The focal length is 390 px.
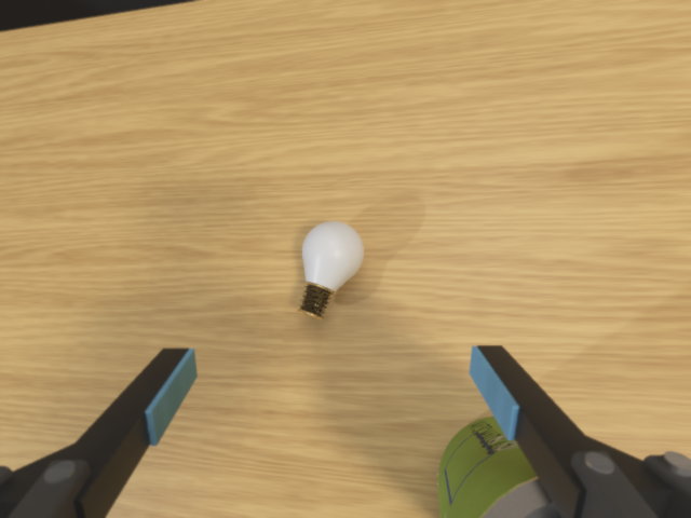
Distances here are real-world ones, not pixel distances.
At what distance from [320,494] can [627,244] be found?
0.21 meters

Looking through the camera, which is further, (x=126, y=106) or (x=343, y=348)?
(x=126, y=106)

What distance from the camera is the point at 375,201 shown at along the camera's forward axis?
9.65 inches

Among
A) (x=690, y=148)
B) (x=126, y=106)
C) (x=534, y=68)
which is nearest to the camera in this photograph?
(x=690, y=148)

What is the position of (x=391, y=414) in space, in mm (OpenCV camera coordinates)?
(24, 83, 210)

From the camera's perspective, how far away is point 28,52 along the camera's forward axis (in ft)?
1.14

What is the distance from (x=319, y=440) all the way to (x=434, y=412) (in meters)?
0.06

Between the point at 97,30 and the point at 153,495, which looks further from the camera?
the point at 97,30

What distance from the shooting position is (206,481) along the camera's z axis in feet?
0.72

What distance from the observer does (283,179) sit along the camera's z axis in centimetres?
26.2

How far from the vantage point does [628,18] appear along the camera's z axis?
244 mm

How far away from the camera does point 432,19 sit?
27.3cm

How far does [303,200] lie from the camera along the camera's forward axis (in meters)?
0.26

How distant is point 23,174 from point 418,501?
1.192 ft

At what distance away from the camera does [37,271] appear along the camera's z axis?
28.2 centimetres

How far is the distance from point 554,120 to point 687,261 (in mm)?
104

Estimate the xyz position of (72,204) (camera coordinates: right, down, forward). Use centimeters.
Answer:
(-20.2, -4.0, 29.2)
